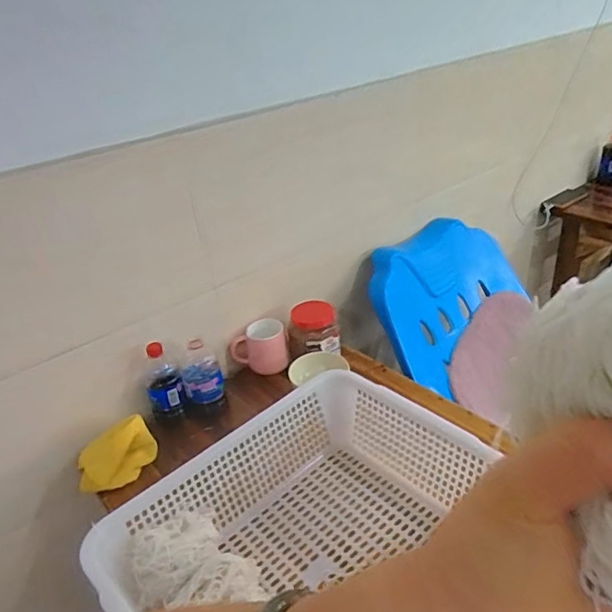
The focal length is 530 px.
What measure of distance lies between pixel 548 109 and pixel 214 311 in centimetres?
116.0

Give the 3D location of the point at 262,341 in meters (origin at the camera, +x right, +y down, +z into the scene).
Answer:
(-0.090, 0.073, 1.103)

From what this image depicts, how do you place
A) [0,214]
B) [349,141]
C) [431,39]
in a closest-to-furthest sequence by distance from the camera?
[0,214] → [349,141] → [431,39]

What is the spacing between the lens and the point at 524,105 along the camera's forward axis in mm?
1465

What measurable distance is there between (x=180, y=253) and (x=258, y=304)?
0.671ft

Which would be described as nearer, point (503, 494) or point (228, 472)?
point (503, 494)

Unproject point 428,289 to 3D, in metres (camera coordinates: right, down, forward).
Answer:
(0.303, -0.040, 1.305)

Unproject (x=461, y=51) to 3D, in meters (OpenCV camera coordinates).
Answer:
(0.447, -0.733, 1.517)

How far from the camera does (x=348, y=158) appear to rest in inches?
47.91

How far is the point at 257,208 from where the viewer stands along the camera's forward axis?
1.120 m

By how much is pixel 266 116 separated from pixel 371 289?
0.476 m

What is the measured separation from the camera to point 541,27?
1635mm

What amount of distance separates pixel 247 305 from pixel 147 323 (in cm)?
21.6

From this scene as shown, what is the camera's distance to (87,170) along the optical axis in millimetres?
811

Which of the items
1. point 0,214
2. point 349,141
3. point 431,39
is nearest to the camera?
point 0,214

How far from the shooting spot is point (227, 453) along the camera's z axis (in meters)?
0.784

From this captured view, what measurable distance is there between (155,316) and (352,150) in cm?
58.2

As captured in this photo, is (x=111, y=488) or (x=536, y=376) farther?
(x=111, y=488)

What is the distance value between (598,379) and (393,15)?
4.425 ft

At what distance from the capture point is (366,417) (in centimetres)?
88.9

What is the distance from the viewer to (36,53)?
0.654 metres

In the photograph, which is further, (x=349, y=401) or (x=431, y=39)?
(x=431, y=39)

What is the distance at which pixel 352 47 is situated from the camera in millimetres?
1310
